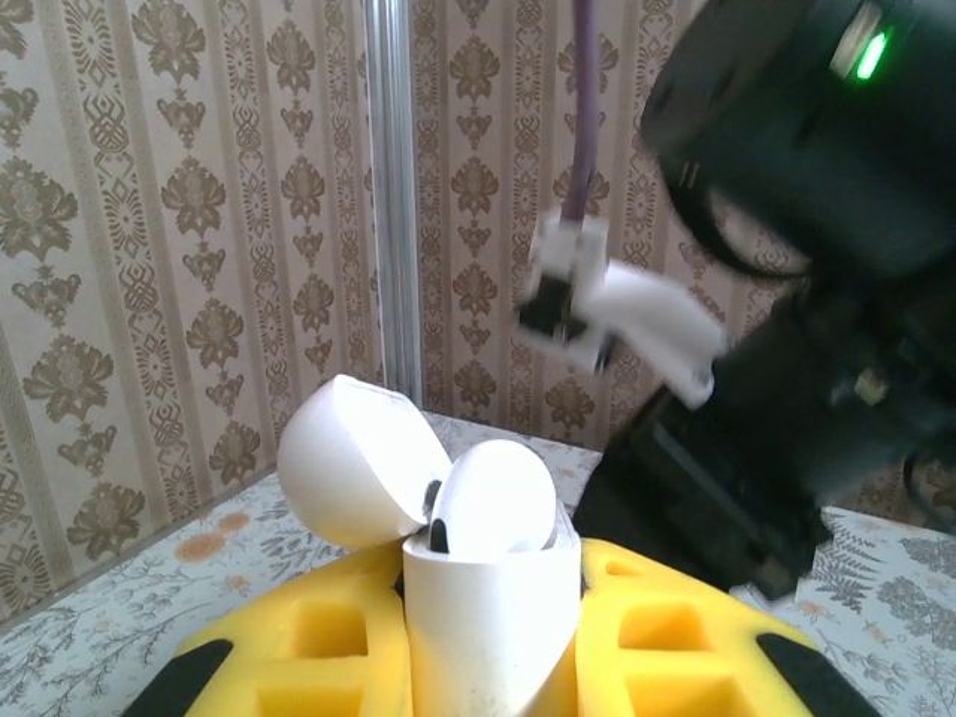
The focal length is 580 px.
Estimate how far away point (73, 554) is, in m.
0.497
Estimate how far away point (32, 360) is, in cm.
44.8
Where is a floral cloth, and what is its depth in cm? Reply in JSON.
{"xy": [877, 601], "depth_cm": 45.4}
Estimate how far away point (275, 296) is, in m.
0.654
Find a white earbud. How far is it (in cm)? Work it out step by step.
Location: (496, 504)
Opposite edges: (436, 496), (555, 504)
Size in the image = √((555 - 436)² + (504 - 496)²) = 119 px
Physical size ≈ 1.4 cm
Distance = focal length × physical size / size in the image = 580 × 1.4 / 119 = 6.8 cm
